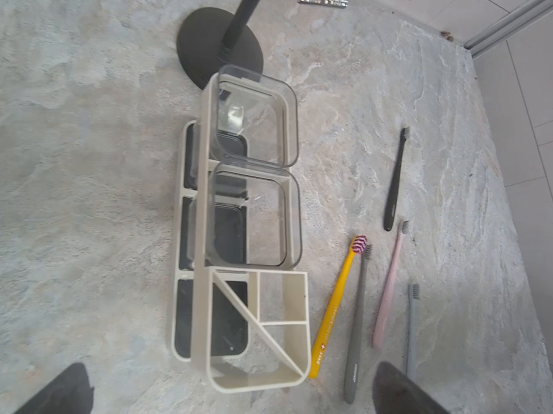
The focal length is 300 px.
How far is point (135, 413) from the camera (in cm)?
25.3
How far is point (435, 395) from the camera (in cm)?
39.4
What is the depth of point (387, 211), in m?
0.432
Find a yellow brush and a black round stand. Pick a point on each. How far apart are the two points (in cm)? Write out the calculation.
Yellow brush: pixel (358, 244), depth ~ 38.3 cm
Black round stand: pixel (202, 30), depth ~ 35.2 cm
Offset in the image plane ~ 31.3 cm
Depth offset = 38.3 - 35.2 = 3.1 cm
Total distance = sqrt(offset in the image plane**2 + depth offset**2) = sqrt(31.3**2 + 3.1**2) = 31.5 cm
